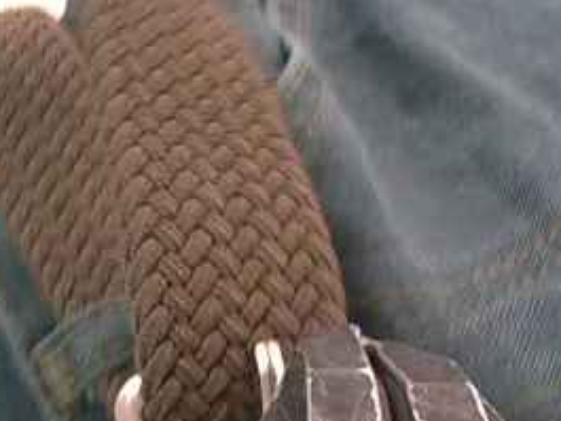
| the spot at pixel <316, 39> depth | 214 mm |
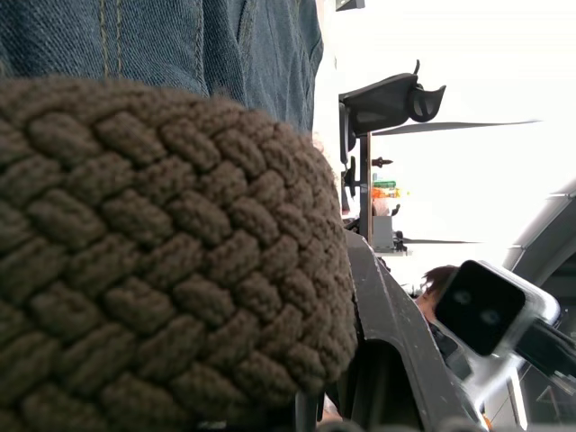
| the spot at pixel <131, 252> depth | 47 mm |
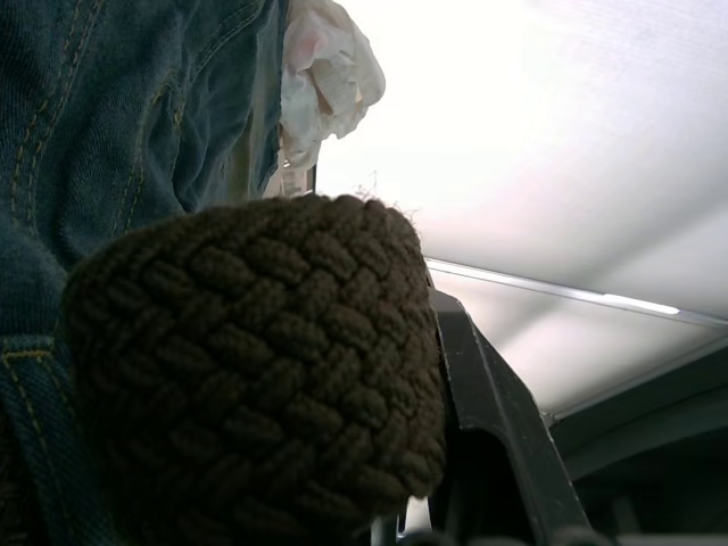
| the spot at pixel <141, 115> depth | 160 mm |
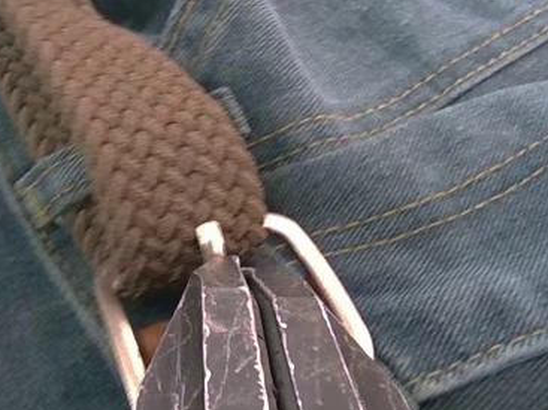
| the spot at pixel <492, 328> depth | 111 mm |
